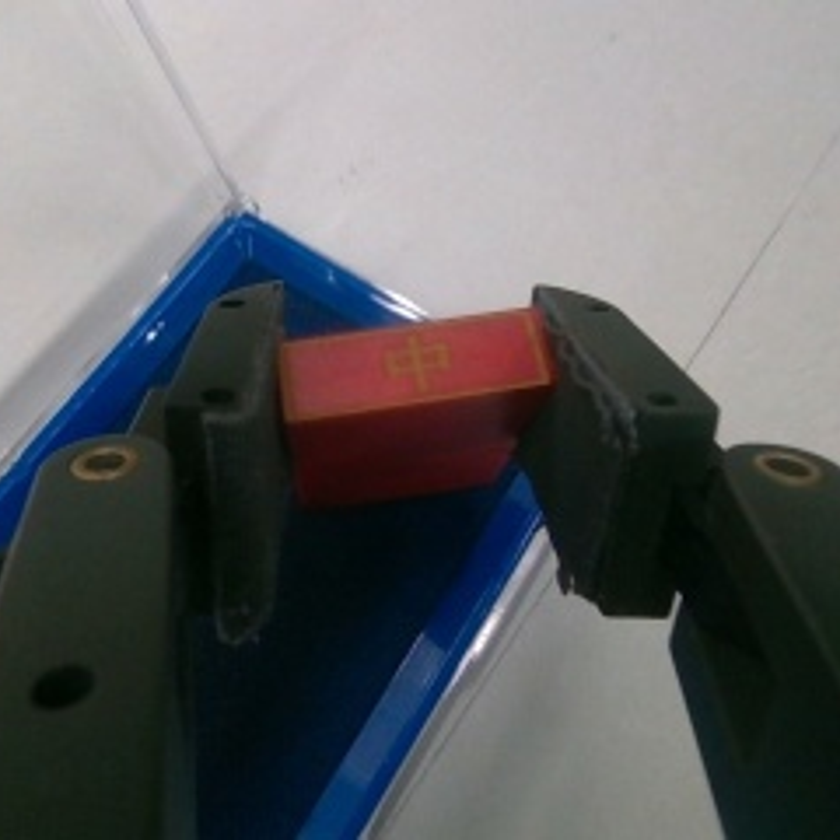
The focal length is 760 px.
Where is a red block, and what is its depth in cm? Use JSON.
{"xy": [411, 400], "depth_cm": 9.8}
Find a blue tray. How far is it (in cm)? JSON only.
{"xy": [313, 698], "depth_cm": 12.1}
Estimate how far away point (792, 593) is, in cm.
6.1
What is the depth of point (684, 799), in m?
0.129
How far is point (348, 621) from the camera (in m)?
0.126
